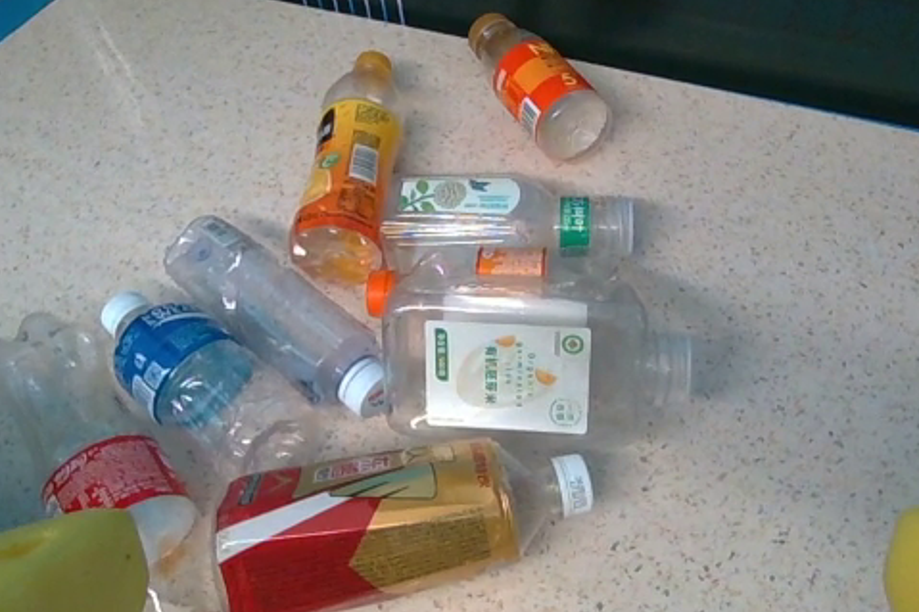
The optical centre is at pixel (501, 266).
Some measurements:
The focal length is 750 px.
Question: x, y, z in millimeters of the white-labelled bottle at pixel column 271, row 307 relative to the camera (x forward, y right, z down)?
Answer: 455, -139, 25

